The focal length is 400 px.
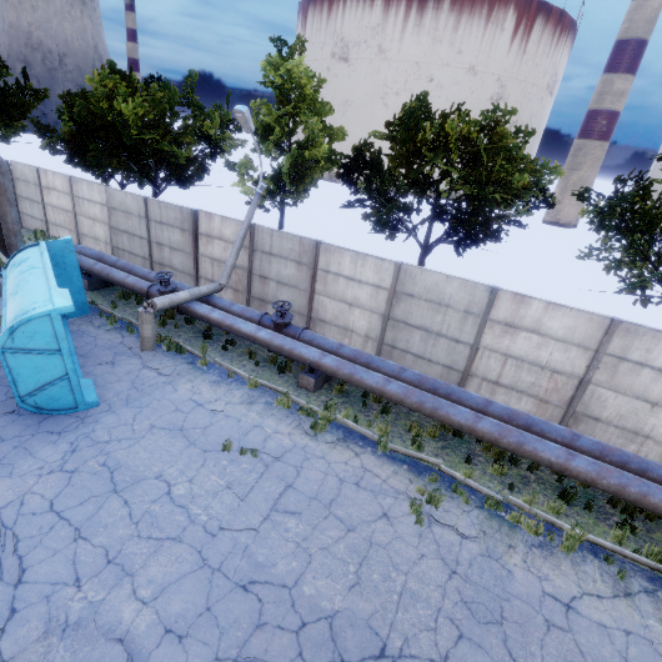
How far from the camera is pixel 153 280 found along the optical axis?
1550cm

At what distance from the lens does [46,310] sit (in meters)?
8.34

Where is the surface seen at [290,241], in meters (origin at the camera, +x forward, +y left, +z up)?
(14.37, 1.49, 3.17)

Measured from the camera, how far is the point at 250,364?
13.0 meters

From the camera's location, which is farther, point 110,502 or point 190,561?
point 110,502

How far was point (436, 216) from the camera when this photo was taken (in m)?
15.9

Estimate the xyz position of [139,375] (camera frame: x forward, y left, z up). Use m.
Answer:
(11.46, 5.69, -1.33)

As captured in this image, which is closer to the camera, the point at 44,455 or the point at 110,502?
the point at 110,502

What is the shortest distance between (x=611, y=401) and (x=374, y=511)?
732 cm

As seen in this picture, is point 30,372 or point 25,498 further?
point 30,372

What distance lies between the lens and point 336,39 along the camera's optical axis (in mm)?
72268

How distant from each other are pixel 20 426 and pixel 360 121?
77013mm

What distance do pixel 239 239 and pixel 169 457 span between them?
8.58 meters

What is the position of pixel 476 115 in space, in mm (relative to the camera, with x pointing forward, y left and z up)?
(71530, -24690, 36754)

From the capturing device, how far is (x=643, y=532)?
9099mm

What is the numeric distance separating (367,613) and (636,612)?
16.2 ft

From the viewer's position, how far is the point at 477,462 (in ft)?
33.9

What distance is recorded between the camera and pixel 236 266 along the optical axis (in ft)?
52.3

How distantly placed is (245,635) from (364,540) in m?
2.74

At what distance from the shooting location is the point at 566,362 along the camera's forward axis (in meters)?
11.3

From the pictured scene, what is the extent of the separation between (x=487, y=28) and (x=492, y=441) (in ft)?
256

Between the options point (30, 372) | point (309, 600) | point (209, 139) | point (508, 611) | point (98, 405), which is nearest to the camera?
point (309, 600)

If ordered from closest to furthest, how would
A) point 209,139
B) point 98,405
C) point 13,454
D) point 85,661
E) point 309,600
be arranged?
point 85,661, point 309,600, point 13,454, point 98,405, point 209,139
